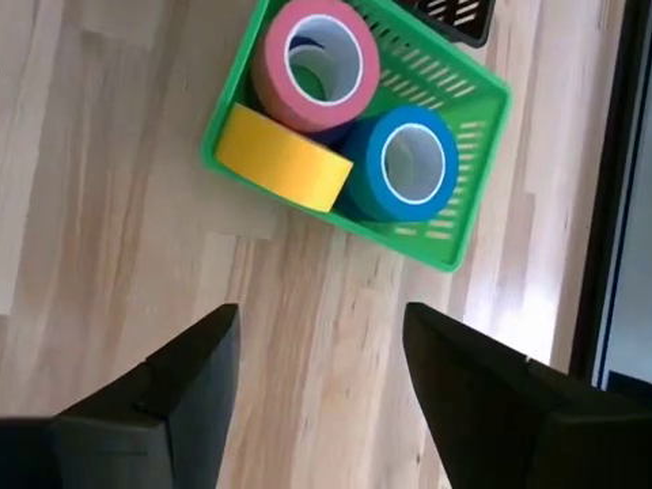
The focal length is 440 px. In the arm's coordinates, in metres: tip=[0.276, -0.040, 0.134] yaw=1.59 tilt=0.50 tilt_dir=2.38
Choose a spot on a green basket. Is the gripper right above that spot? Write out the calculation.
Green basket: at (433, 79)
Going straight down, the gripper lands at: (210, 277)
Error right in the picture ≈ 0.120 m
Error up in the picture ≈ 0.113 m
Picture right, in the arm's axes = (cos(yaw), sin(yaw)) = (cos(1.59), sin(1.59)) = (-0.019, 1.000)
Picture up, in the arm's axes = (-sin(yaw), cos(yaw)) = (-1.000, -0.019)
Move = error right · picture right + error up · picture up = 0.120 · (-0.019, 1.000) + 0.113 · (-1.000, -0.019) = (-0.115, 0.118) m
Target = tip + move = (0.276, -0.040) + (-0.115, 0.118) = (0.161, 0.078) m
Length of the move = √((-0.115)² + 0.118²) = 0.165 m
Lined up (within 0.02 m)? 0.165 ≥ 0.02, so no
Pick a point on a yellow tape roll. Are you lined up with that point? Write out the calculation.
Yellow tape roll: at (283, 162)
Going straight down, the gripper lands at: (210, 277)
Error right in the picture ≈ 0.012 m
Error up in the picture ≈ 0.052 m
Picture right, in the arm's axes = (cos(yaw), sin(yaw)) = (cos(1.59), sin(1.59)) = (-0.019, 1.000)
Picture up, in the arm's axes = (-sin(yaw), cos(yaw)) = (-1.000, -0.019)
Move = error right · picture right + error up · picture up = 0.012 · (-0.019, 1.000) + 0.052 · (-1.000, -0.019) = (-0.052, 0.011) m
Target = tip + move = (0.276, -0.040) + (-0.052, 0.011) = (0.224, -0.029) m
Length of the move = √((-0.052)² + 0.011²) = 0.053 m
Lined up (within 0.02 m)? 0.053 ≥ 0.02, so no
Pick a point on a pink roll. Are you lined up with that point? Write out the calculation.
Pink roll: at (322, 21)
Going straight down, the gripper lands at: (210, 277)
Error right in the picture ≈ 0.041 m
Error up in the picture ≈ 0.124 m
Picture right, in the arm's axes = (cos(yaw), sin(yaw)) = (cos(1.59), sin(1.59)) = (-0.019, 1.000)
Picture up, in the arm's axes = (-sin(yaw), cos(yaw)) = (-1.000, -0.019)
Move = error right · picture right + error up · picture up = 0.041 · (-0.019, 1.000) + 0.124 · (-1.000, -0.019) = (-0.125, 0.039) m
Target = tip + move = (0.276, -0.040) + (-0.125, 0.039) = (0.151, -0.001) m
Length of the move = √((-0.125)² + 0.039²) = 0.131 m
Lined up (within 0.02 m)? 0.131 ≥ 0.02, so no
